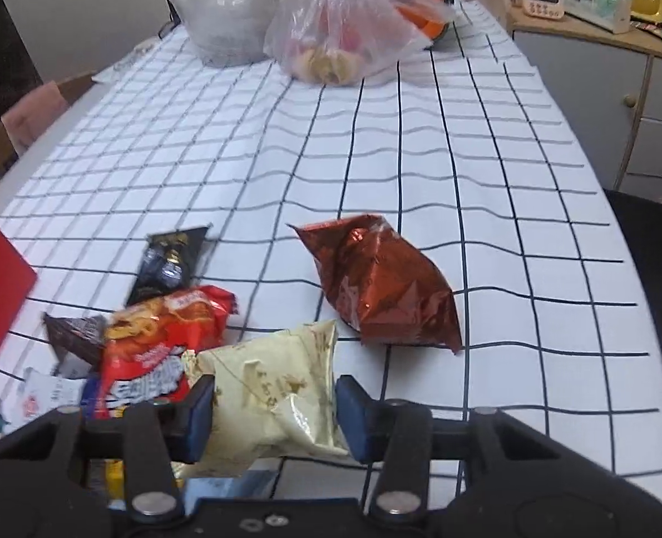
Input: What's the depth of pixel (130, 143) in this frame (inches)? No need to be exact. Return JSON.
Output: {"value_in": 18}
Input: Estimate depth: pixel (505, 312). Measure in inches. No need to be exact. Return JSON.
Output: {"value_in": 9}
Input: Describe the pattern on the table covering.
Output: Black grid lines on white
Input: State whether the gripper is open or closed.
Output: The gripper is open.
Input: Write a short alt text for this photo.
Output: Gripper above snack packets on a table
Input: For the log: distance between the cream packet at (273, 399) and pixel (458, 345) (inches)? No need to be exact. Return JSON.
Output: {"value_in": 5}
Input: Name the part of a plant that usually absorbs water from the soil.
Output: The roots
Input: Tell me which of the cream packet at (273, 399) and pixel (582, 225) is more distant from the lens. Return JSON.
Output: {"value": "pixel (582, 225)"}
